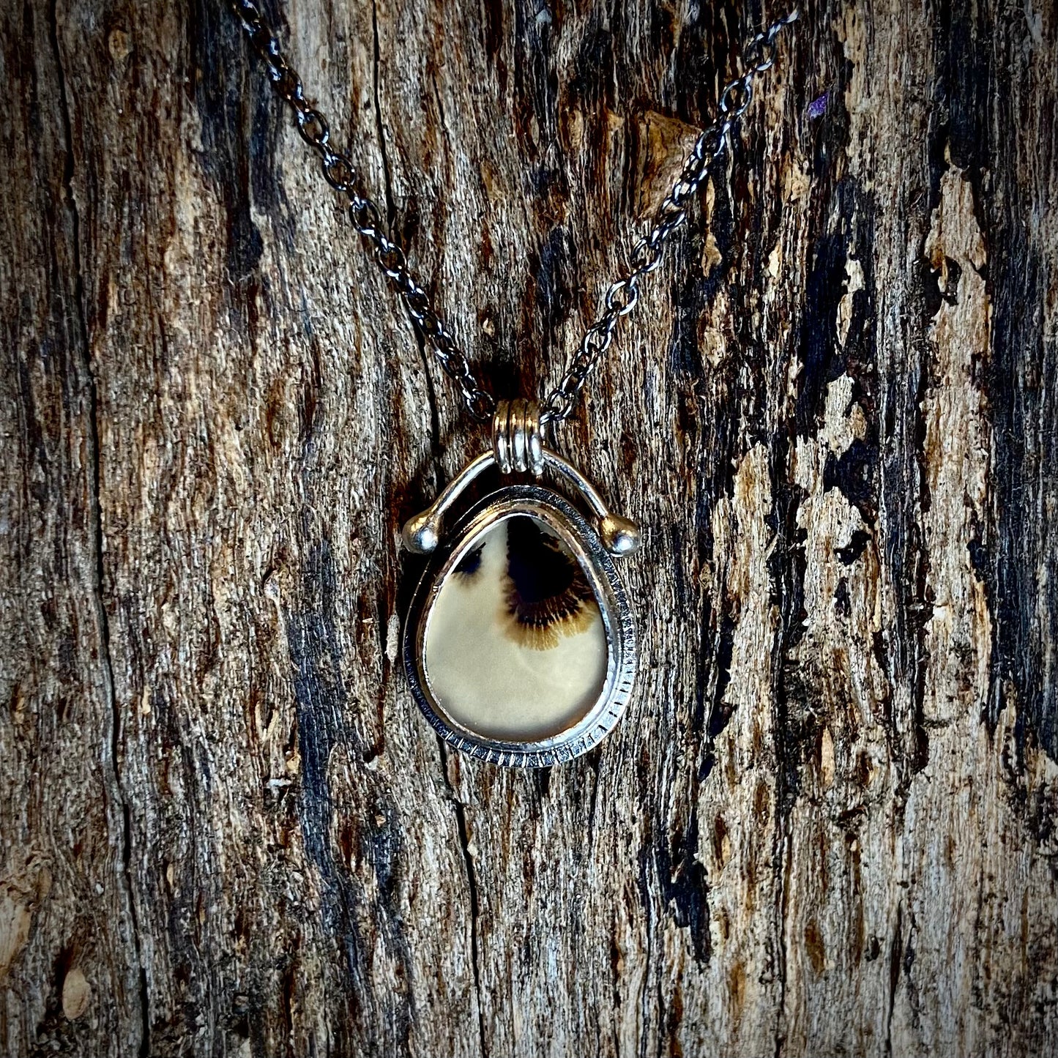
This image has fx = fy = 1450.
The pendant at (x=520, y=610) — how long is it? (in metres) Just the number.
0.036
Would the pendant at (x=520, y=610) make it through a 0.039 meters-wide passage? Yes or no?
Yes
the silver bezel setting at (x=606, y=608), width
(in metres) Just the number.
0.023
